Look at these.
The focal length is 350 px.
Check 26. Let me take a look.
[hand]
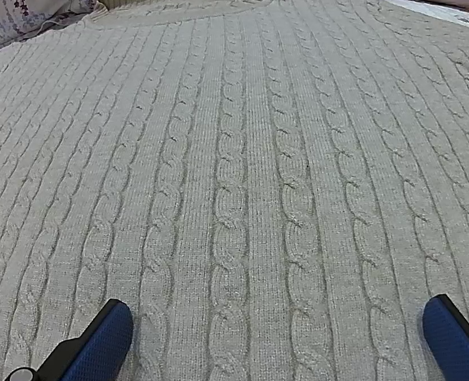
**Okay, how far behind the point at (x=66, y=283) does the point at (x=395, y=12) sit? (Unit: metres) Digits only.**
0.169

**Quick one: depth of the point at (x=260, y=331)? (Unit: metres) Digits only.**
0.102

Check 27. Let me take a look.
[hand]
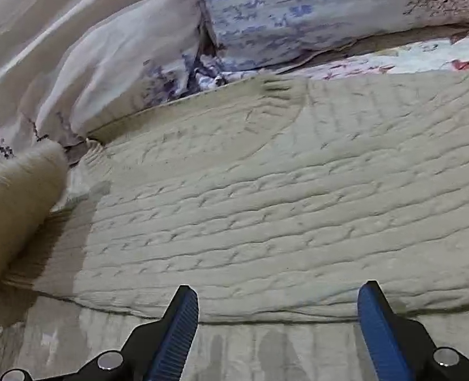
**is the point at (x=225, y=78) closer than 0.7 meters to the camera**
Yes.

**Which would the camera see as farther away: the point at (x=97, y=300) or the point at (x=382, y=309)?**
point at (x=97, y=300)

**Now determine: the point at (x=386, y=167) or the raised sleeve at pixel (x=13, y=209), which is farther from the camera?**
raised sleeve at pixel (x=13, y=209)

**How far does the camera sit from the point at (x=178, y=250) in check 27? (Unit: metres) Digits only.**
0.202

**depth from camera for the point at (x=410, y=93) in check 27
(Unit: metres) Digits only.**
0.194

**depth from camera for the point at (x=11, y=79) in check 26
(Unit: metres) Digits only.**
0.277

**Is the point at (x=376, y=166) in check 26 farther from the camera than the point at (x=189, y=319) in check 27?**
Yes.

